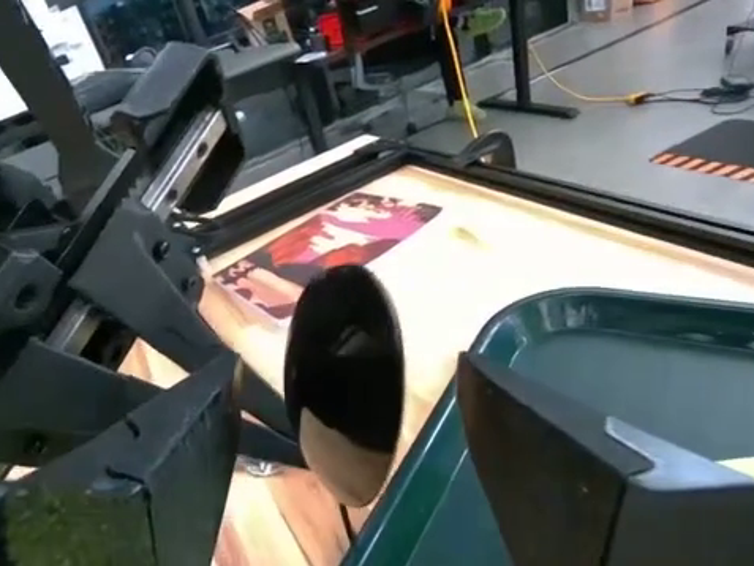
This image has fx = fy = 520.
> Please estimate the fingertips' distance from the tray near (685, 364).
297 millimetres
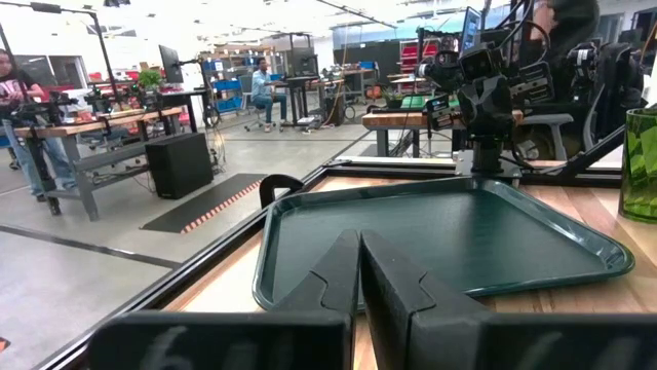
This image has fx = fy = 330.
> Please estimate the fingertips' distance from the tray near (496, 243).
427 millimetres
